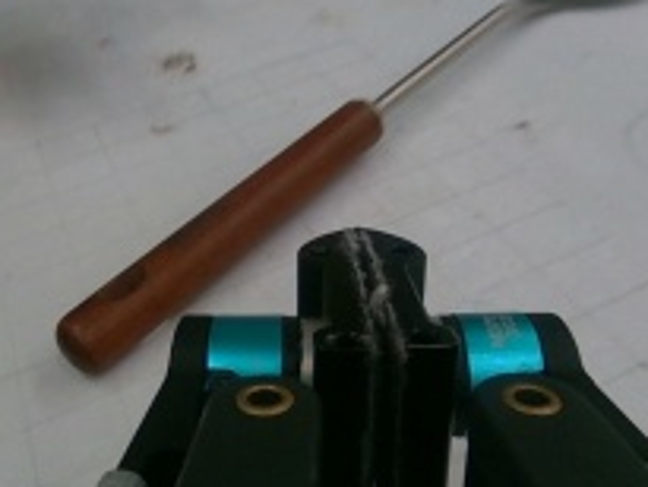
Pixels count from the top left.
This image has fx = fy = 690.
depth of point (431, 36)
a) 0.147 metres b) 0.650 metres c) 0.309 metres d) 0.070 metres
c) 0.309 metres

Does point (324, 42) or point (112, 447) sit farther from the camera?
a) point (324, 42) b) point (112, 447)
a) point (324, 42)

Is point (121, 248) more than 0.4 metres from where the picture was taken?
a) Yes b) No
b) No

Depth of point (450, 333) from the viewer?
a) 0.164 metres b) 0.082 metres
b) 0.082 metres

Point (112, 447) from point (542, 428), distance?
a) 0.128 metres b) 0.196 metres
a) 0.128 metres

